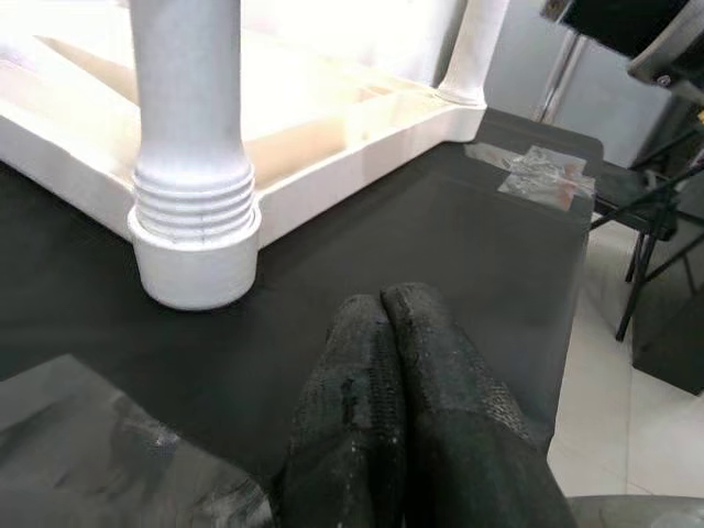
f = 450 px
Looking at this photo, is pixel [553, 411] farther from the camera than pixel [387, 305]? Reply YES or NO. YES
Give me the range from the camera to pixel [209, 406]. 16.4cm
Depth to pixel [55, 354], please. 16.8cm
What depth does the camera see pixel [265, 373] at? 18.0cm
I want to know how far pixel [140, 405] is from pixel [209, 406]. 2.4cm
Determine whether pixel [140, 405] is positioned at a distance of less than 30cm from the camera. Reply YES or NO. YES
Can you tell how far pixel [206, 377] is from the camera? 17.3cm
